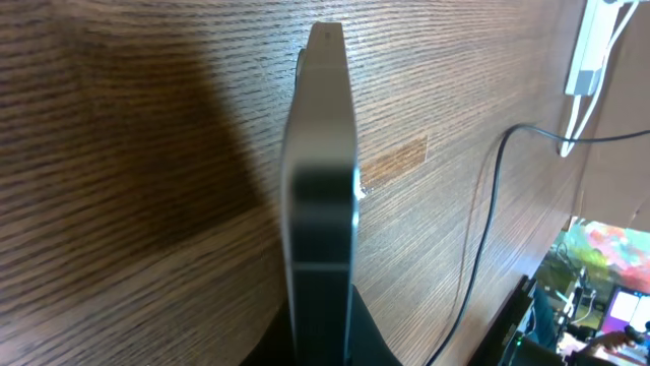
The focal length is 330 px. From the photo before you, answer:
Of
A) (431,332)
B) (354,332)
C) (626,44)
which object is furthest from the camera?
(626,44)

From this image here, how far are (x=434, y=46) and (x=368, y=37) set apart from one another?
55mm

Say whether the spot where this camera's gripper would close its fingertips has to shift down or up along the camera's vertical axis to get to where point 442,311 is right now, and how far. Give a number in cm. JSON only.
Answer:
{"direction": "down", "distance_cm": 8.2}

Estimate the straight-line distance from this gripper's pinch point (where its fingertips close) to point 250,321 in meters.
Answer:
0.05

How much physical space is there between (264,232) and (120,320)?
5.2cm

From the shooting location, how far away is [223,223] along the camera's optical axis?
111mm

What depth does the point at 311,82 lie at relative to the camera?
0.198 ft

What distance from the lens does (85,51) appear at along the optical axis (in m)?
0.07

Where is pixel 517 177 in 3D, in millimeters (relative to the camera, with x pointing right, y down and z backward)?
(212, -7, -360)

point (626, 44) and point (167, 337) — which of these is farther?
point (626, 44)

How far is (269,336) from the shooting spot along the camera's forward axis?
0.211ft

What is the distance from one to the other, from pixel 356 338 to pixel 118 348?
3.05 inches

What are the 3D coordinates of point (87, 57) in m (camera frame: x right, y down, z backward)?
(-0.054, -0.029, -0.074)

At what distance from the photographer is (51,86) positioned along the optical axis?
2.80 inches

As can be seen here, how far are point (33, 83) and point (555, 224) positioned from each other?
2.661 ft

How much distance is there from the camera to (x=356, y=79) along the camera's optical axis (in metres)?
0.14

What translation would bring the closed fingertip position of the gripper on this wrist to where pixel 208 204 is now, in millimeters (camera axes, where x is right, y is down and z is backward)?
(-36, -27, -10)

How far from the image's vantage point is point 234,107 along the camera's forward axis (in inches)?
4.06

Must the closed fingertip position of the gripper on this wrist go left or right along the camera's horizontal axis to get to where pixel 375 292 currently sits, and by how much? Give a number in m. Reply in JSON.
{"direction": "right", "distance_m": 0.031}

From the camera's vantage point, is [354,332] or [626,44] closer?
[354,332]

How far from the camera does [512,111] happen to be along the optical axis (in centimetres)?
29.0

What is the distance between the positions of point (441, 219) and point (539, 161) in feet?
0.86

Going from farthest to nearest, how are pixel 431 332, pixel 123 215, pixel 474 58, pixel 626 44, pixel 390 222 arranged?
pixel 626 44
pixel 431 332
pixel 474 58
pixel 390 222
pixel 123 215

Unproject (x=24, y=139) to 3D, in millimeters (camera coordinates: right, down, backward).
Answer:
(-65, -10, -71)

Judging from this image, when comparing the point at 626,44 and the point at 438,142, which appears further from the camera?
the point at 626,44

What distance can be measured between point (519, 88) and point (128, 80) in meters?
0.31

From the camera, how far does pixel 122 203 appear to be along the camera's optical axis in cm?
8.7
